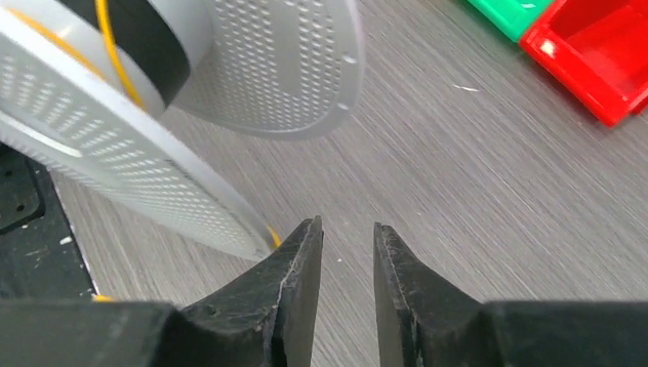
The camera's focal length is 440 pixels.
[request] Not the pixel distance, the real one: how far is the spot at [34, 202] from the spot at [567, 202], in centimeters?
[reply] Around 45.5 cm
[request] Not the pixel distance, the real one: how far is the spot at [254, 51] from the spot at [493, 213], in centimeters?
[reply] Around 27.5 cm
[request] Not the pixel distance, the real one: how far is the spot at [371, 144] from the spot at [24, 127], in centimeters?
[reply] Around 28.7 cm
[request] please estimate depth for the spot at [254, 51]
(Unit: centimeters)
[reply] Around 16.4 cm
